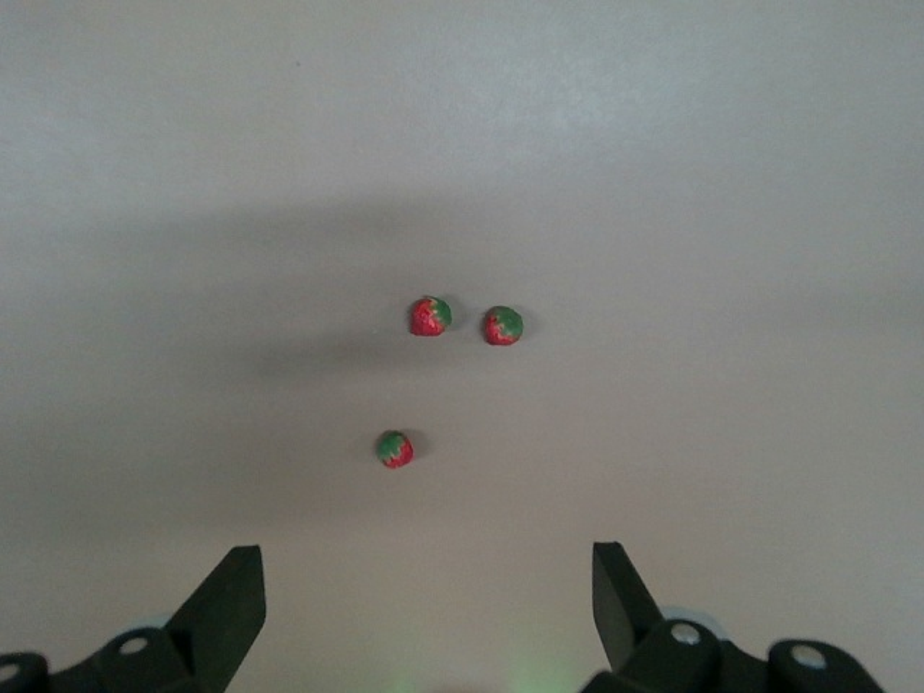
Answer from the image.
Q1. Width across the red-green strawberry seen at (501, 321), please.
A1. 0.031 m

Q2. the depth at the red-green strawberry seen at (501, 321)?
A2. 0.469 m

